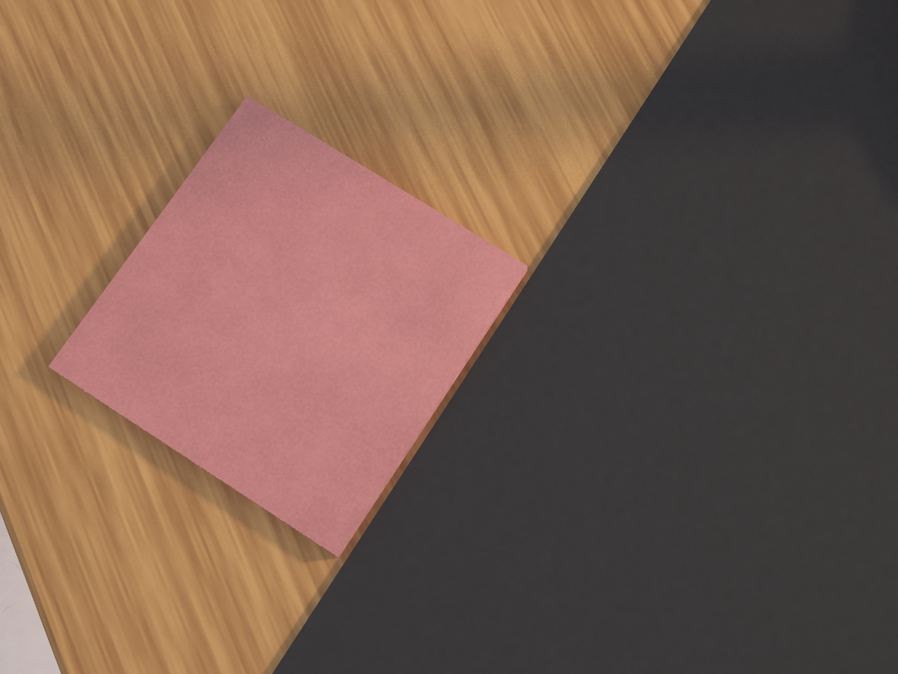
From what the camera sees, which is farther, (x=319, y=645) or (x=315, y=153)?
(x=315, y=153)

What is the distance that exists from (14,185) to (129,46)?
45 mm

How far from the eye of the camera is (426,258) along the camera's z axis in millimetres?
323

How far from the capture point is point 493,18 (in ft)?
1.126

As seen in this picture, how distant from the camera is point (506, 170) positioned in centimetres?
33.3

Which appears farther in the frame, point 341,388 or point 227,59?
point 227,59

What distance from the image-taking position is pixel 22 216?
331mm

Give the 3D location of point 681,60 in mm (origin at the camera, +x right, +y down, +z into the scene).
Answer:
(57, -68, 339)

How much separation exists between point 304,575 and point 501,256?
0.282 feet

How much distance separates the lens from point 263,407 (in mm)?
314

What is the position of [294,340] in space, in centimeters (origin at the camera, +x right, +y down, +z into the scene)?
(-3.6, 0.1, 31.8)

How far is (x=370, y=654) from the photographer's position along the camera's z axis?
303 millimetres

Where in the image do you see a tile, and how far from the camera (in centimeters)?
(290,323), 31.9 centimeters

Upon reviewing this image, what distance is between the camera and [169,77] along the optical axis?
340 mm

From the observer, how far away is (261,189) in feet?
1.075

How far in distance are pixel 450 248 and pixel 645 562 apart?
8.5 cm

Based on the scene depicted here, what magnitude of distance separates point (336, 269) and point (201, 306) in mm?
32
